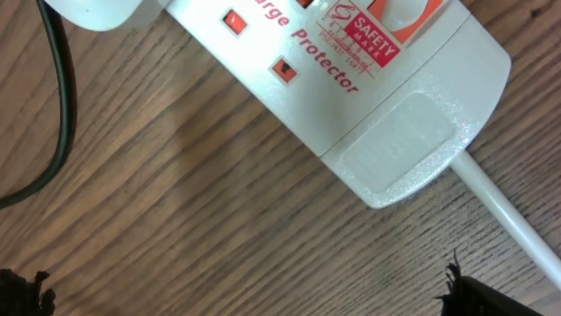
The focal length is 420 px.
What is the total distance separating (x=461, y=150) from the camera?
0.460 feet

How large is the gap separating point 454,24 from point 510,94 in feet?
0.146

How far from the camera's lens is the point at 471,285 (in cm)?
9.1

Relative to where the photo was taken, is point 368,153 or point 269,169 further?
point 269,169

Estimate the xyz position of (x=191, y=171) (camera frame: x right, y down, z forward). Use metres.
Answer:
(-0.038, 0.006, 0.179)

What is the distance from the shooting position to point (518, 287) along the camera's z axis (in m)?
0.185

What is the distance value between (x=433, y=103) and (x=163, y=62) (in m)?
0.100

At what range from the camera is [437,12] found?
5.14 inches

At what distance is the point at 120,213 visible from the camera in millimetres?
188

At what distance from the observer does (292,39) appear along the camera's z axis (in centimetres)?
13.2

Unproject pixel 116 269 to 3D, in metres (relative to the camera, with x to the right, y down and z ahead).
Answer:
(-0.079, 0.053, 0.198)

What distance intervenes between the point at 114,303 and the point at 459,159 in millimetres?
169

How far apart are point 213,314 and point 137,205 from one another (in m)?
0.064

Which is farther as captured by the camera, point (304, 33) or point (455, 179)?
point (455, 179)

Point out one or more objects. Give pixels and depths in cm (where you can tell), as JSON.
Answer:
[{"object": "socket", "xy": [352, 52], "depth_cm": 13.2}, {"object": "cable", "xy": [64, 105]}]

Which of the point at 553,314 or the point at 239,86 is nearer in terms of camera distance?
the point at 239,86

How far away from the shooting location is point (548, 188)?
170mm

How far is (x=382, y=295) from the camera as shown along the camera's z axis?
0.630 ft
